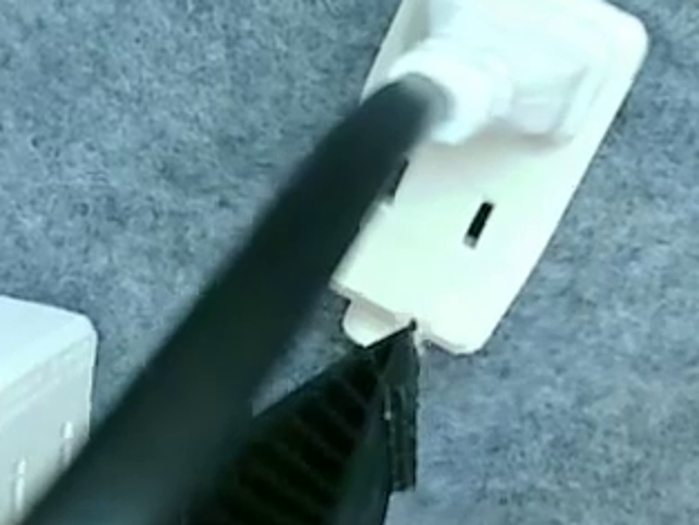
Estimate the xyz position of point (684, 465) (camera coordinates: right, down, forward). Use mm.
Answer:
(51, 31, 150)

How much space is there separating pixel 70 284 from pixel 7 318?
0.053 ft

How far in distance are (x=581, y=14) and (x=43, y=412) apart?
95mm

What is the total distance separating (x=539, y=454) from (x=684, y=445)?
22mm

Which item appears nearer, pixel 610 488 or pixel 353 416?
pixel 353 416

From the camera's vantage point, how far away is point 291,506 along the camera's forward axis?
0.335 feet

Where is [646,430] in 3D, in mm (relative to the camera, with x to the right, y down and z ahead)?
(45, 26, 151)

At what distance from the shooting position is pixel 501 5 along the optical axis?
0.122m

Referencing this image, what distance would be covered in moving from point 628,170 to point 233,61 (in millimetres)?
63

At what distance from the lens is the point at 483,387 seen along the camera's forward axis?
156 mm

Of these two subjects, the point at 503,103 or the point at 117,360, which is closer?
the point at 503,103

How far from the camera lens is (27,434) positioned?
0.500ft

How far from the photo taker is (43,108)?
0.552 ft

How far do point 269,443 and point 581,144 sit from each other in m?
0.055

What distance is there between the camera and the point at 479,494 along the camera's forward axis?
15.9 centimetres

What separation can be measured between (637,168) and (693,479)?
4.8 cm

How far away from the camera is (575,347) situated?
0.151 meters

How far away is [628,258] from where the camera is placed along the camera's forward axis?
147mm

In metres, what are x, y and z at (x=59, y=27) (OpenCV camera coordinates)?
(-0.046, -0.037, 0.165)

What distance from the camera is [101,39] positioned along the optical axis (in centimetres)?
16.4

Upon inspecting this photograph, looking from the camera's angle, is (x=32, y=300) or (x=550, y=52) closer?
(x=550, y=52)
